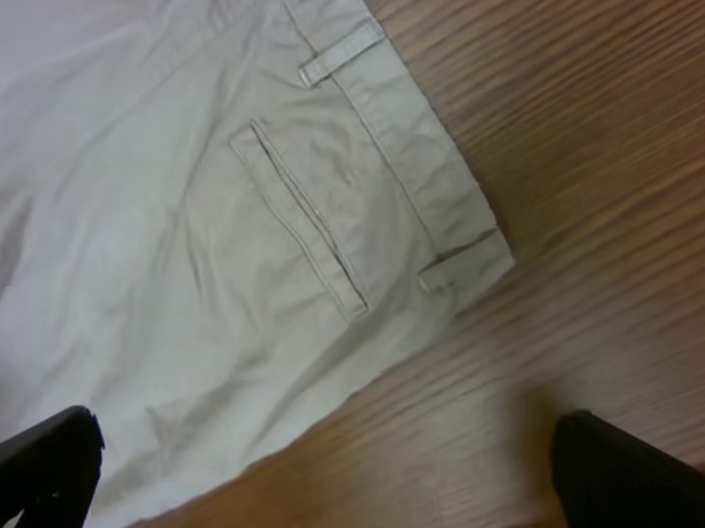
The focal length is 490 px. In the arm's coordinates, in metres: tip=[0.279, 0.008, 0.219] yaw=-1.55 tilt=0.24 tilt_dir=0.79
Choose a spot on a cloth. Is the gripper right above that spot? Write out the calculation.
Cloth: at (175, 228)
Spot straight below the gripper: (385, 223)
Offset right in the image: about -0.146 m
Offset up in the image: about -0.010 m
Image right, in the arm's axes = (cos(yaw), sin(yaw)) = (cos(-1.55), sin(-1.55)) = (0.021, -1.000)
Image up, in the arm's axes = (-sin(yaw), cos(yaw)) = (1.000, 0.021)
Move = offset right * image right + offset up * image up = -0.146 * (0.021, -1.000) + (-0.010) * (1.000, 0.021) = (-0.013, 0.146) m
Target = tip + move = (0.279, 0.008) + (-0.013, 0.146) = (0.266, 0.154) m
Length of the move = sqrt((-0.013)^2 + 0.146^2) = 0.147 m
Lined up (within 0.02 m)? 0.147 >= 0.02, so no
